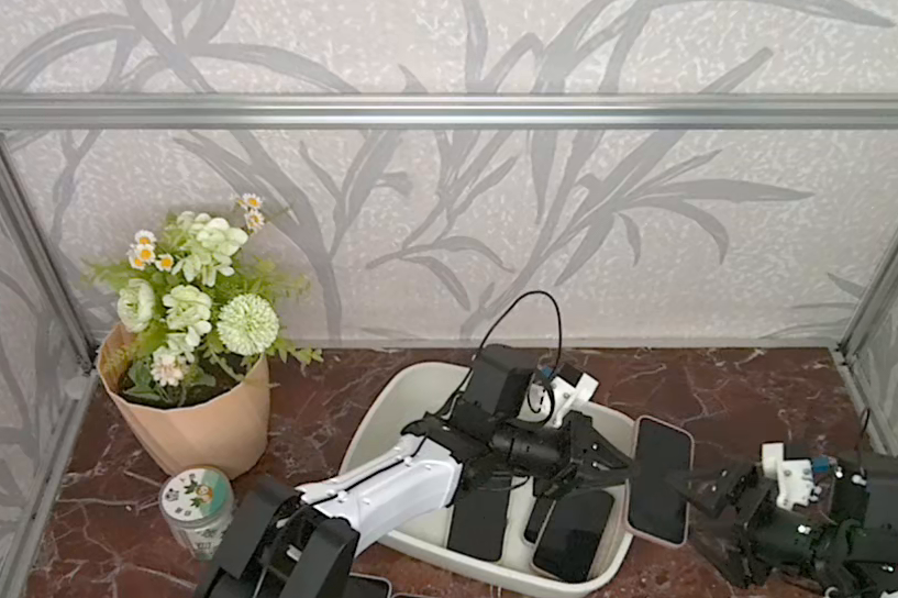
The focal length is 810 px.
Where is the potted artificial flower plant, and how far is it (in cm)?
(186, 367), 94.9 cm
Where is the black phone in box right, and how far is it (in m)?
(569, 542), 1.163 m
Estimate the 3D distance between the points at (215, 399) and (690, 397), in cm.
66.8
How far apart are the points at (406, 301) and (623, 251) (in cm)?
32.4
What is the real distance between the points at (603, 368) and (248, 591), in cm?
75.0
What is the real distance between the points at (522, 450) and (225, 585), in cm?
35.0
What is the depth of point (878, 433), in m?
1.18
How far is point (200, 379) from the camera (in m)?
0.97
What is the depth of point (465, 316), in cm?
123.4
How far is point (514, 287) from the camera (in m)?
1.20
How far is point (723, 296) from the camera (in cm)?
121.6
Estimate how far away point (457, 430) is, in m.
0.80
